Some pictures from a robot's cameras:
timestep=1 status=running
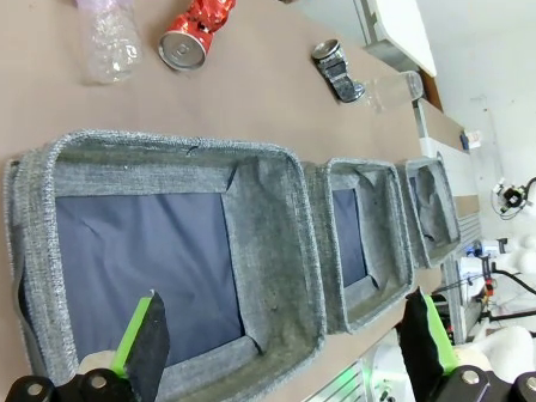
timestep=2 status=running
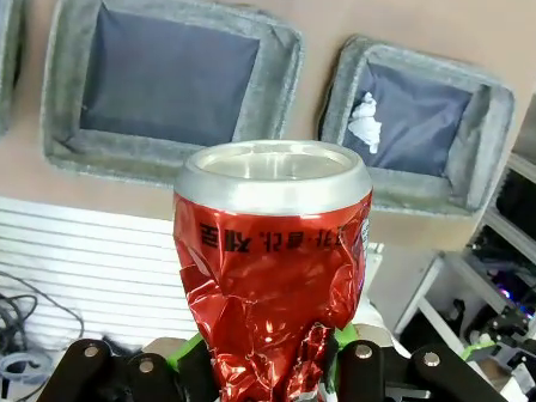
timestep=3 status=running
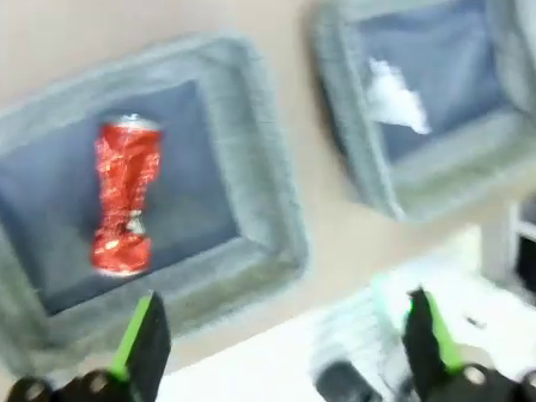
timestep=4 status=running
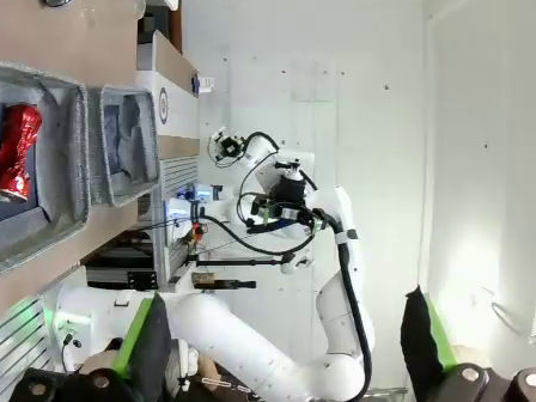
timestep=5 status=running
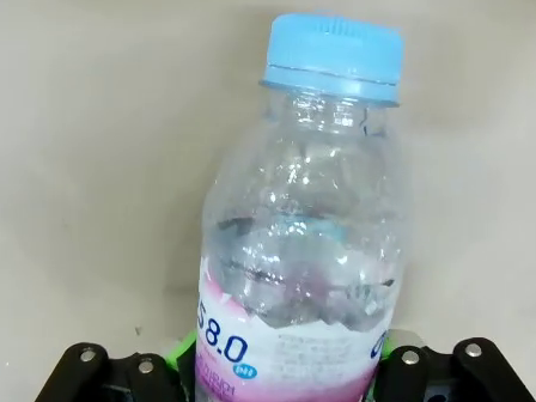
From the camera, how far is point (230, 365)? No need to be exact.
Close to 10 cm.
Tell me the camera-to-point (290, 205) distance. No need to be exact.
Approximately 10 cm.
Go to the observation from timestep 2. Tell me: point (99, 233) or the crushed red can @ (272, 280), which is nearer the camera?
Looks like the crushed red can @ (272, 280).
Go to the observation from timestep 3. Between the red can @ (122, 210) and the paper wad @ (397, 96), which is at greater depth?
The paper wad is further.
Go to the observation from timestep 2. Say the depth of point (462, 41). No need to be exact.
About 61 cm from the camera.
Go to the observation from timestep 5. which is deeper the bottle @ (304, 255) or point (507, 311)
That's point (507, 311).
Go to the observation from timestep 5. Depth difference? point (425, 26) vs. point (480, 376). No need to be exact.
I'd say 3 cm.
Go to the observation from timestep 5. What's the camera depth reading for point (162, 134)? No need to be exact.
About 13 cm from the camera.
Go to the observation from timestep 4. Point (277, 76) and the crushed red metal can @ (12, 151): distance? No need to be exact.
~329 cm
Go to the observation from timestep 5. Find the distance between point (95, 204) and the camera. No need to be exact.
Point (95, 204) sits about 14 cm away.
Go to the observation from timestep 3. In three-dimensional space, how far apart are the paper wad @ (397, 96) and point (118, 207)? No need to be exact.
Estimated: 28 cm.
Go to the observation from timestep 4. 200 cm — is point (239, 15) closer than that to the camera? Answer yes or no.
no
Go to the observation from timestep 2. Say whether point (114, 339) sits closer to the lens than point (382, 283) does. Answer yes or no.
yes
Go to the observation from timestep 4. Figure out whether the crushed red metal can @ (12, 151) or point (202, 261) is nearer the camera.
The crushed red metal can @ (12, 151), it seems.
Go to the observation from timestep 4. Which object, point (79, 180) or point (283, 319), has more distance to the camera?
That would be point (283, 319).
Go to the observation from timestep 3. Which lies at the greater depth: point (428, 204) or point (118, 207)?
I think point (428, 204).
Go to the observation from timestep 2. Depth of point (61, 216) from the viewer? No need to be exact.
Approximately 73 cm.
